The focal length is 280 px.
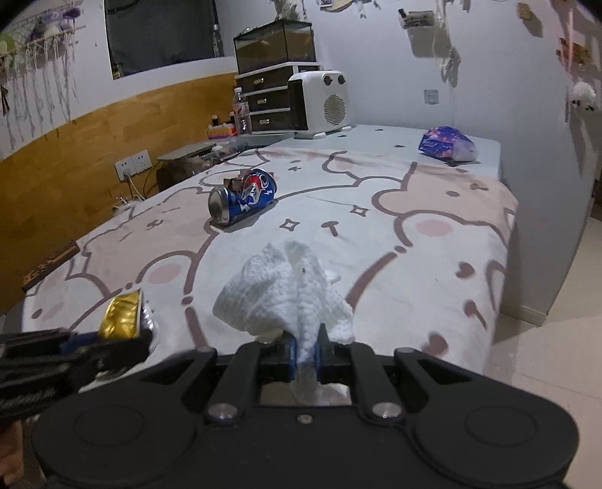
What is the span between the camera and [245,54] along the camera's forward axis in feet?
3.140

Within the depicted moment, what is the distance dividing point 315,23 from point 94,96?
993 mm

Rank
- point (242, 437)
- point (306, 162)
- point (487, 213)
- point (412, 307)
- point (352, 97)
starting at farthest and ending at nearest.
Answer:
1. point (352, 97)
2. point (306, 162)
3. point (487, 213)
4. point (412, 307)
5. point (242, 437)

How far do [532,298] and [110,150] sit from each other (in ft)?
6.354

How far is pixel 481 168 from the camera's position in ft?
1.640

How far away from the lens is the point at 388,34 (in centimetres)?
75.8

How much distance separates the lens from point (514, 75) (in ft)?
1.879

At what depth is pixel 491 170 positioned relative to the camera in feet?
1.585

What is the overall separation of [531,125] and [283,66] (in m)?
0.926

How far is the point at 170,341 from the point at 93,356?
10.1cm

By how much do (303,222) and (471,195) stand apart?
27.4cm

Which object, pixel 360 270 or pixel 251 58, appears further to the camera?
pixel 251 58

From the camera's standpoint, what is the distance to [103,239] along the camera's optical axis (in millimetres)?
451

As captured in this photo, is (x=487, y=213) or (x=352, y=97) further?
(x=352, y=97)

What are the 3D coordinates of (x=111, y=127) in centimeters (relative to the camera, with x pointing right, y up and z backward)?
(-84.2, 57.1, -87.7)

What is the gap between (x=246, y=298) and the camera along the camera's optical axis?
0.129 meters

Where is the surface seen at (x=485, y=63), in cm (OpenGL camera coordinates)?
(59.4, 66.4, -61.6)

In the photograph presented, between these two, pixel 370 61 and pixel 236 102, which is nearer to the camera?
pixel 370 61

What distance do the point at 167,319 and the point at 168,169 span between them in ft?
3.695

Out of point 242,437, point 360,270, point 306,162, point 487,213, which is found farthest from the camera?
point 306,162

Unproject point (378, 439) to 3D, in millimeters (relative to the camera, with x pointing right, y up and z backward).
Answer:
(14, -36, -47)

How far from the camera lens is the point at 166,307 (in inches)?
10.41

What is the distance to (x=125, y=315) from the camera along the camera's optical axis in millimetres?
159
